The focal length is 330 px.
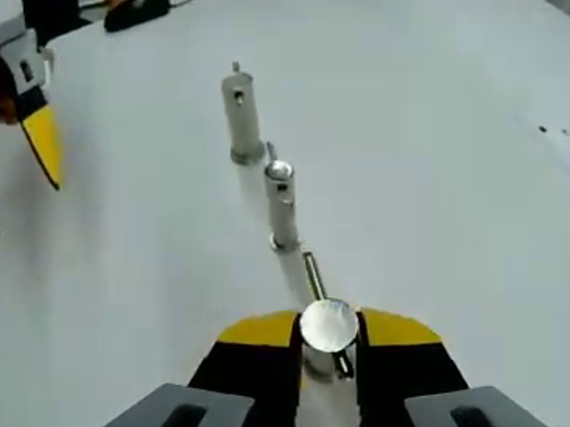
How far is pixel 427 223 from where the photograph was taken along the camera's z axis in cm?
19.9

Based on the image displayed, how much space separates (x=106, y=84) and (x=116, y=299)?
0.253 m

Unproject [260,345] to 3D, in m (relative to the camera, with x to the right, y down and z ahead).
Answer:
(-0.008, 0.039, 0.093)

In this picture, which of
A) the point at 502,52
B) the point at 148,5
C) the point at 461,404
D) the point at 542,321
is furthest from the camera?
the point at 148,5

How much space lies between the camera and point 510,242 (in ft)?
0.606

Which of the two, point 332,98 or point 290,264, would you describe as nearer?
point 290,264

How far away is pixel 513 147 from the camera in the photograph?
0.235 metres

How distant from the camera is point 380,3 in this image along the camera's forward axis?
0.418 metres

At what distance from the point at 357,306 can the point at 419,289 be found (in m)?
0.038

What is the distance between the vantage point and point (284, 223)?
6.81 inches

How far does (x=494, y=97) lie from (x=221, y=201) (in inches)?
11.19

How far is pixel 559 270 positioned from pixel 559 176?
9.8 centimetres

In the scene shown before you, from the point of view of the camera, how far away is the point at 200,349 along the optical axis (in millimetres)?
162

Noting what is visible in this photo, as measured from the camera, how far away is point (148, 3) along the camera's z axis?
40.4cm

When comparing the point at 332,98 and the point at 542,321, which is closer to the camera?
the point at 542,321

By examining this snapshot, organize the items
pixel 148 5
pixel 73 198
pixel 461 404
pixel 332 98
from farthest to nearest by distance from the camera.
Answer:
pixel 148 5
pixel 332 98
pixel 73 198
pixel 461 404

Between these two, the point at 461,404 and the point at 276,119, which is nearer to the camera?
the point at 461,404

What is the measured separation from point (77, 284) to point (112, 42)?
1.176 feet

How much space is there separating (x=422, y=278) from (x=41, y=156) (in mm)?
225

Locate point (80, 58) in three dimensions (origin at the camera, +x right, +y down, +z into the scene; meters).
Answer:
(-0.296, -0.201, 0.362)

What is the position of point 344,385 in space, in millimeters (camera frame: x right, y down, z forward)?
(27, 87, 149)

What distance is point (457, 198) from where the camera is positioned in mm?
209

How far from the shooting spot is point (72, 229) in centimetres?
20.6
